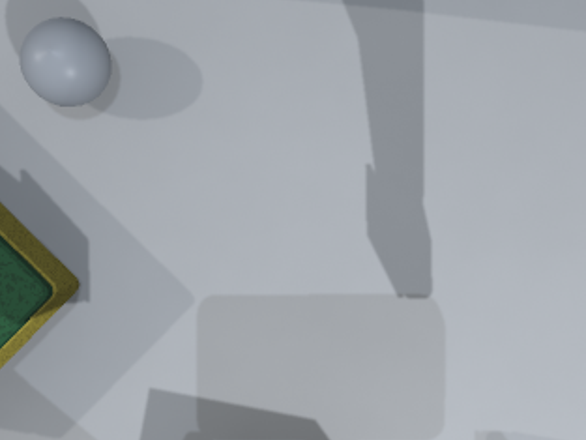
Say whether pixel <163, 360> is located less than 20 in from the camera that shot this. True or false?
True.
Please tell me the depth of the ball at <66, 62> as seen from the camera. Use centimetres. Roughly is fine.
20
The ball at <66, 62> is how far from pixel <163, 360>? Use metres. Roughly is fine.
0.10
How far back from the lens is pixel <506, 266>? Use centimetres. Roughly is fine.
22
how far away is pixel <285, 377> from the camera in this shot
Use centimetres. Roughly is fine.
22
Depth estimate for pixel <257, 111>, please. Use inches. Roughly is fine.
9
